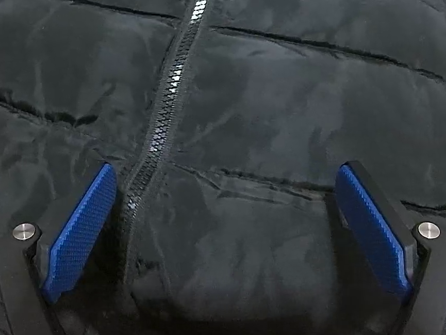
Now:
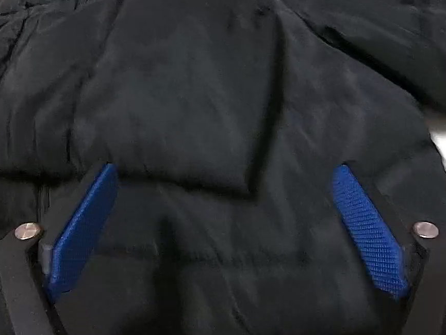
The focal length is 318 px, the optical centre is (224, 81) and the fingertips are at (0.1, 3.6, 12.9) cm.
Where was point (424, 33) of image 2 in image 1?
out of view
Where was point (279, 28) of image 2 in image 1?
[444, 22]
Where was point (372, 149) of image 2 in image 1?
out of view
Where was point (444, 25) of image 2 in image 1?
out of view
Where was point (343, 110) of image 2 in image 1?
out of view
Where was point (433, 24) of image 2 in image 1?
out of view
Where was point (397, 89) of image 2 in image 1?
out of view
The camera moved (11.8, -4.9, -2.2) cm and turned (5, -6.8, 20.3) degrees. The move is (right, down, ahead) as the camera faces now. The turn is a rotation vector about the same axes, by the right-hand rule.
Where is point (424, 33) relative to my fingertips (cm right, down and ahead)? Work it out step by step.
In image 1: out of view, so can't triangulate
Depth: about 14.5 cm
Right of the camera: about 10.8 cm
Down from the camera: about -2.6 cm
From the fingertips = (right, down, depth) - fingertips = (10.8, -2.6, 14.5) - (0.1, 3.6, 12.9) = (10.7, -6.2, 1.6) cm
Between the fingers? no
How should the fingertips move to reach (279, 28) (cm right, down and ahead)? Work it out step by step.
In image 1: (444, 22)
Lens distortion: too large to triangulate
Depth: about 18.3 cm
Right of the camera: about 3.3 cm
Down from the camera: about -3.2 cm
From the fingertips = (right, down, depth) - fingertips = (3.3, -3.2, 18.3) - (0.1, 3.6, 12.9) = (3.2, -6.8, 5.4) cm
Between the fingers? no
